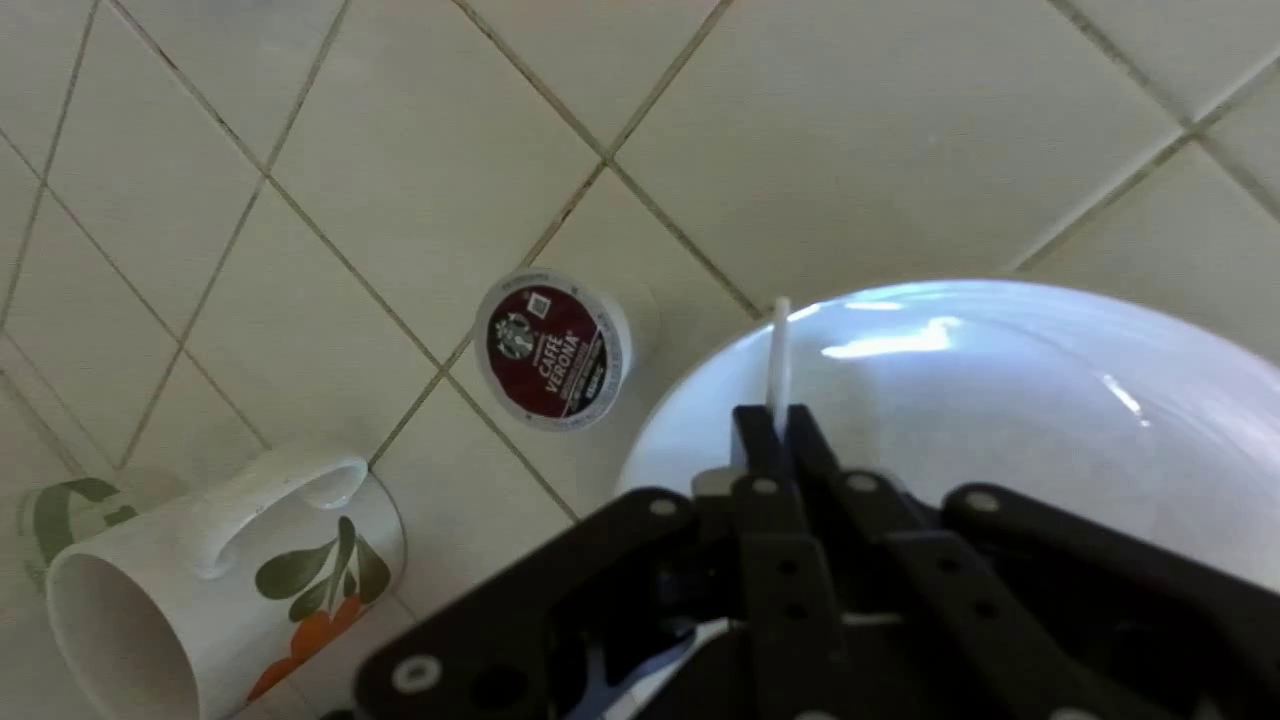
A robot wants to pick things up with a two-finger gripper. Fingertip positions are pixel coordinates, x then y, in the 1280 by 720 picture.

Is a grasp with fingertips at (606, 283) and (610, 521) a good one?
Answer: No

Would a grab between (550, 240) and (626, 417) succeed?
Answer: Yes

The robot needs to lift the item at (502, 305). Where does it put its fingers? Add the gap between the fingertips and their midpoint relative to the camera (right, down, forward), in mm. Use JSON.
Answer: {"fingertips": [[541, 229], [639, 426]], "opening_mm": 73, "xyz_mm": [-18, -12, 244]}

